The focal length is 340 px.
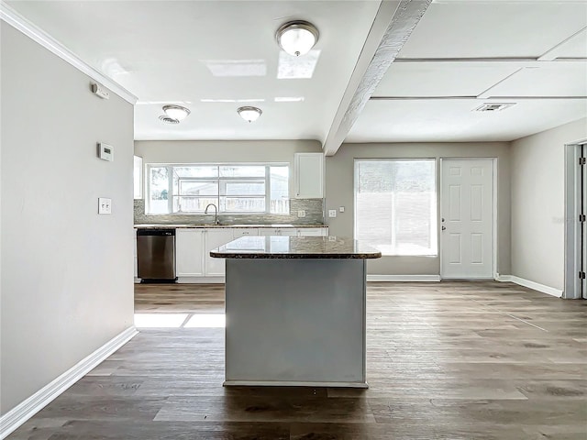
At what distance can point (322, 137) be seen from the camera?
5.34 m

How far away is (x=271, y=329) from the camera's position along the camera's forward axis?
218 cm

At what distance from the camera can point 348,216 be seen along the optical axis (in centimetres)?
559

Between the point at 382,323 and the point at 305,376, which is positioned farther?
the point at 382,323

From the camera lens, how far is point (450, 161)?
5.64 meters

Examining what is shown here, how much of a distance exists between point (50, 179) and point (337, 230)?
13.6 ft

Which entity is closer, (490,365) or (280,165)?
(490,365)

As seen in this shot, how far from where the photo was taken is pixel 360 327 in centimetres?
217

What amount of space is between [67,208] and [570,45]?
11.9ft

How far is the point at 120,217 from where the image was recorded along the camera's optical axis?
2.95m

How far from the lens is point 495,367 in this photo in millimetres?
2439

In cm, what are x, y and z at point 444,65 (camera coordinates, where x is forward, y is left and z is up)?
(275, -121, 124)

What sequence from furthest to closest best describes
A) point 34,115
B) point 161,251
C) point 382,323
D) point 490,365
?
point 161,251, point 382,323, point 490,365, point 34,115

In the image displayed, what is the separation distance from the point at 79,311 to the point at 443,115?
4.18 metres

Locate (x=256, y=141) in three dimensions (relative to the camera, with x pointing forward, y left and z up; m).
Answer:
(5.81, 0.63, 1.33)

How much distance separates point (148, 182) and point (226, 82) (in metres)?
3.35

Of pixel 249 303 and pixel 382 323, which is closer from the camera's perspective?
pixel 249 303

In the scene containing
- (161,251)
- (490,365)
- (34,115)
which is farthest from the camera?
(161,251)

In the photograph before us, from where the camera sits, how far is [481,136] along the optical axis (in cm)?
516

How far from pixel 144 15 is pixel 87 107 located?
0.80m

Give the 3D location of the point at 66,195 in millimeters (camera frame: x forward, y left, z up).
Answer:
(2240, 1484, 159)

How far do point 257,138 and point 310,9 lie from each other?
366cm

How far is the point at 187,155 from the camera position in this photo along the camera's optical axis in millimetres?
5852
